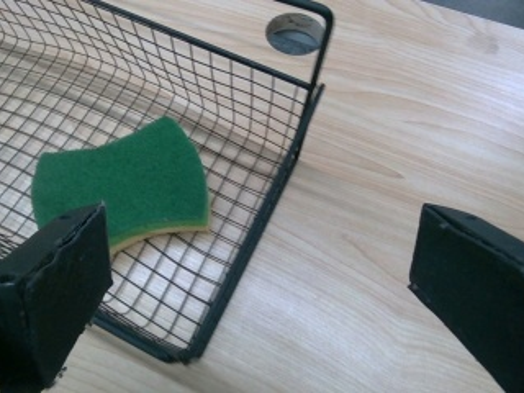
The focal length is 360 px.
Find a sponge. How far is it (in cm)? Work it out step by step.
Pixel: (140, 174)
Edge pixels: (35, 211), (202, 169)
Span in pixels = sqrt((202 - 35)^2 + (211 - 169)^2) = 172 px
Real span ≈ 9.9 cm
Distance = focal length * real span / span in pixels = 360 * 9.9 / 172 = 20.7 cm
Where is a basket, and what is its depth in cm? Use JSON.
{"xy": [82, 69], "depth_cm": 28.1}
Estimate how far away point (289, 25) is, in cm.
31.8
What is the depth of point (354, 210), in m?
0.232
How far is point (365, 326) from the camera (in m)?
0.201
